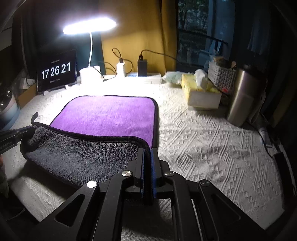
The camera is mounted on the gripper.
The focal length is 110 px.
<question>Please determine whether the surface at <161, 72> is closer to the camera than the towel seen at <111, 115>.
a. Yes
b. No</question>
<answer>b.</answer>
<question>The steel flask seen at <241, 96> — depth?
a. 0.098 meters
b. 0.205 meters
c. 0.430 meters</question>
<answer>b.</answer>
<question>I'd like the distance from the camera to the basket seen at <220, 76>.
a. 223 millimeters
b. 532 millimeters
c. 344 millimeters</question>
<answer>c.</answer>
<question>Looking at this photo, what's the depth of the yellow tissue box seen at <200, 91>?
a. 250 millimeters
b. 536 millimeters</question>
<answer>a.</answer>
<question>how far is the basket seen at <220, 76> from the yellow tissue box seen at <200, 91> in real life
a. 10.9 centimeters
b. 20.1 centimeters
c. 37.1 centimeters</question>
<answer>b.</answer>
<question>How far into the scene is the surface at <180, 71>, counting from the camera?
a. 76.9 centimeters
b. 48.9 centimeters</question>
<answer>b.</answer>
